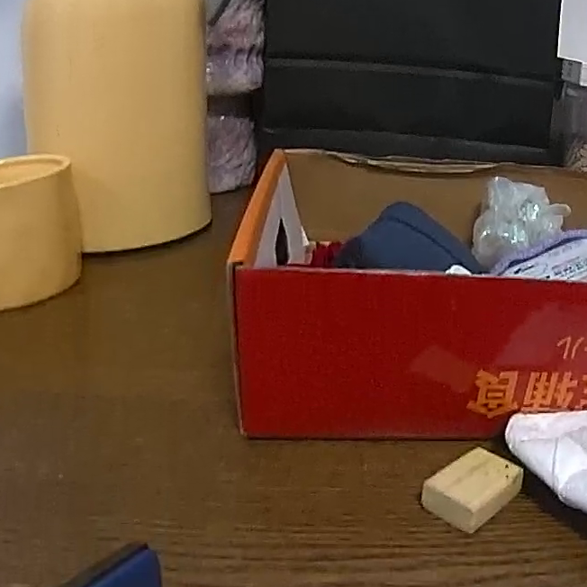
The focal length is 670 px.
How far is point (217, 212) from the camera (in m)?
0.53
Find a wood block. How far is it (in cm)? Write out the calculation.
Position in the image: (472, 490)
Edge pixels: (450, 462), (495, 514)
Size in the image = sqrt((495 - 450)^2 + (514 - 462)^2) = 69 px
Actual size: about 2.4 cm
Distance = focal length * actual size / size in the image = 670 * 2.4 / 69 = 23.3 cm
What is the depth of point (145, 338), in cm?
32.9
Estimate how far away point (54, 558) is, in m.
0.20
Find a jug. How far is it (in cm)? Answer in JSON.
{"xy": [117, 49], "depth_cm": 37.3}
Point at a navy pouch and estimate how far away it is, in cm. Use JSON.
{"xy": [401, 239], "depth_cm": 30.7}
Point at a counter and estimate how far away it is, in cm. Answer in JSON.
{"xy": [20, 481], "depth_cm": 22.7}
